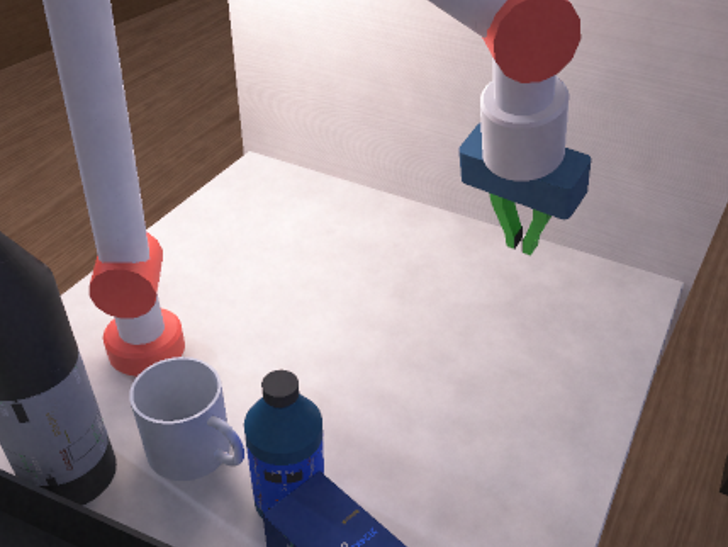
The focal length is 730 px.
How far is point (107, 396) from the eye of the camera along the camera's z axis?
0.785 metres

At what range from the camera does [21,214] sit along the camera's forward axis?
2379 millimetres

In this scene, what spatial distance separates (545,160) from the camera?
65.2 centimetres

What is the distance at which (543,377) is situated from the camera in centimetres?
82.1

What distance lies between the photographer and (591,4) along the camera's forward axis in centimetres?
83.6

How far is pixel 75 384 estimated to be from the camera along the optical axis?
24.08 inches

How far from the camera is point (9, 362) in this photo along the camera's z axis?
553 mm

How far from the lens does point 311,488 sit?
617 millimetres
